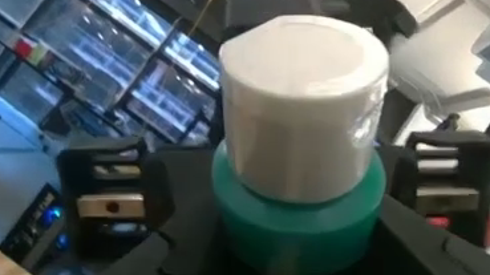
Operator: the white cap at pixel column 304, row 67 broader than 1 centimeter
A: Yes B: No
Robot: A
Operator: I'm wondering how far the bottle at pixel column 299, row 174 is from the white cap at pixel column 304, row 67.
A: 2 centimeters B: 3 centimeters
Robot: A
Operator: how far away is the bottle at pixel column 299, row 174 from the camera in this shot
A: 15 centimeters B: 4 centimeters C: 7 centimeters D: 2 centimeters
Robot: C
